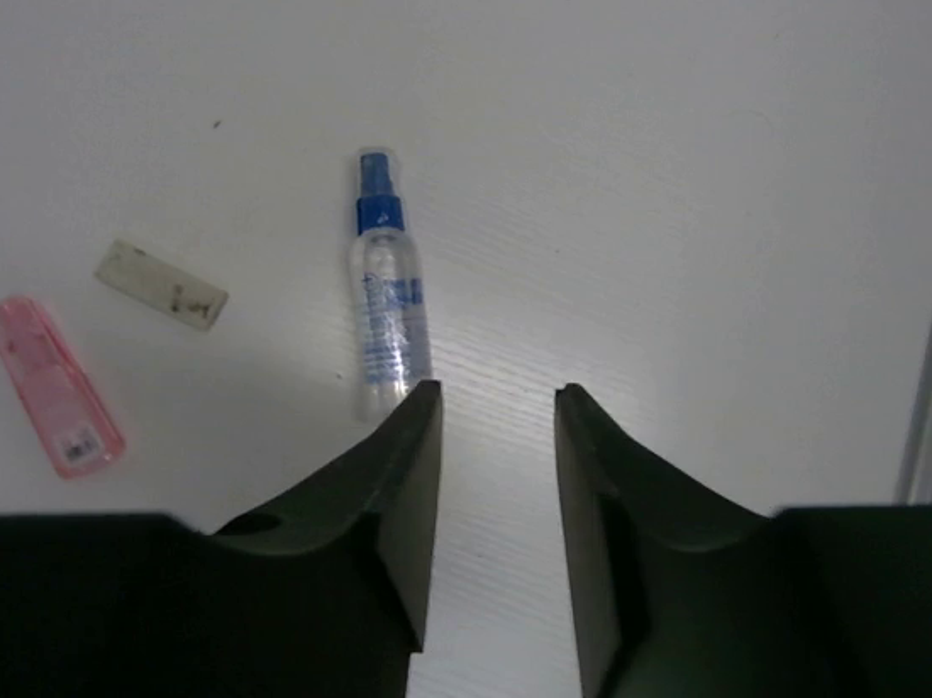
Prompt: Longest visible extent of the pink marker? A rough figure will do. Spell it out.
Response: Eight centimetres

